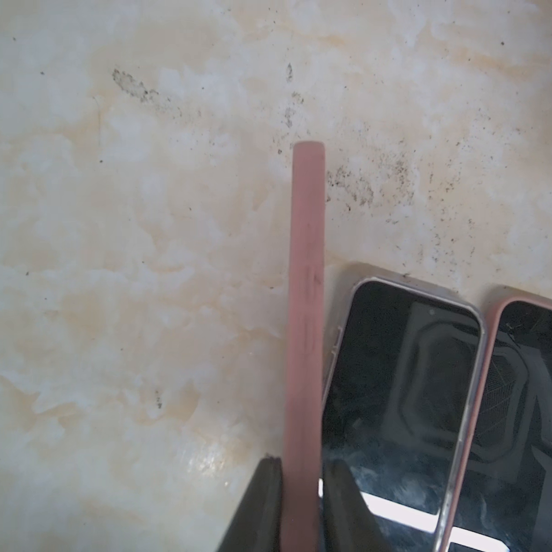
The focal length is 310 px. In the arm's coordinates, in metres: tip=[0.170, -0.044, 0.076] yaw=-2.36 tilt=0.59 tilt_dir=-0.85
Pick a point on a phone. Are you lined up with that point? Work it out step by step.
Phone: at (535, 487)
Spot straight below the gripper: (291, 463)
Offset right in the image: about 0.125 m
Offset up in the image: about -0.036 m
Image right, in the arm's axes = (cos(yaw), sin(yaw)) = (cos(-2.36), sin(-2.36)) = (-0.710, -0.704)
Image up, in the arm's axes = (-sin(yaw), cos(yaw)) = (0.704, -0.710)
Move = offset right * image right + offset up * image up = 0.125 * (-0.710, -0.704) + (-0.036) * (0.704, -0.710) = (-0.114, -0.062) m
Target = tip + move = (0.170, -0.044) + (-0.114, -0.062) = (0.056, -0.106) m
Length of the move = sqrt((-0.114)^2 + (-0.062)^2) = 0.130 m
Lined up (within 0.02 m)? 0.130 >= 0.02, so no
